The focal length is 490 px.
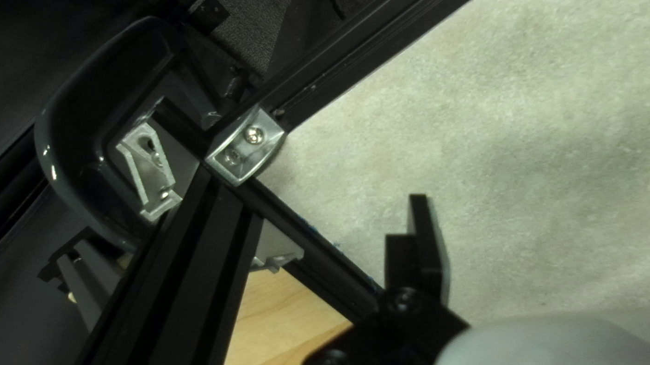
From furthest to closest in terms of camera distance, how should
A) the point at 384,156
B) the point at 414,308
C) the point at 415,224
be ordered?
the point at 384,156, the point at 415,224, the point at 414,308

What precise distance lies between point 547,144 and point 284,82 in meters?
0.127

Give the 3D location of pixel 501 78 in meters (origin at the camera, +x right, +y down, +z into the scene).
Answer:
(0.077, -0.045, 0.212)

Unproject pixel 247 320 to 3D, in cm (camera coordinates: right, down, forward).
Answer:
(-4.9, 8.9, 32.0)

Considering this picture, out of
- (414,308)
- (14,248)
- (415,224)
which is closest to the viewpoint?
(414,308)

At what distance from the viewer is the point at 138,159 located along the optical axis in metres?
0.217

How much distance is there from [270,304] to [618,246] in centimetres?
20.8

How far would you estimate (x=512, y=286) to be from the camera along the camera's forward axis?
0.944 feet

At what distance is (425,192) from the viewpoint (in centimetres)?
25.1

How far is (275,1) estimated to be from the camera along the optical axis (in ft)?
3.658

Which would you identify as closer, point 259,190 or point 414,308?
point 414,308

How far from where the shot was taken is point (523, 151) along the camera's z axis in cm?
23.3

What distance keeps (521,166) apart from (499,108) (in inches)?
1.41

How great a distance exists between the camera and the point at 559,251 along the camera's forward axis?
0.884 feet

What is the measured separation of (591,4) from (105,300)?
23.0cm

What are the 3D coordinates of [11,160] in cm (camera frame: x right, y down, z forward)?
(-35.0, -2.4, 58.5)

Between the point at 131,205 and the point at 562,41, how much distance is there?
0.684 ft

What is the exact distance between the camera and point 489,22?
198mm

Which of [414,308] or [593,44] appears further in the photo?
[593,44]

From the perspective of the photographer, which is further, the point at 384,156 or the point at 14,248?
the point at 14,248

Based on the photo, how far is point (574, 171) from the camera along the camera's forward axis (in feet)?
0.778

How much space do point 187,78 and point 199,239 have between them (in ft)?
0.594

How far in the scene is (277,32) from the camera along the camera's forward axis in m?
1.144
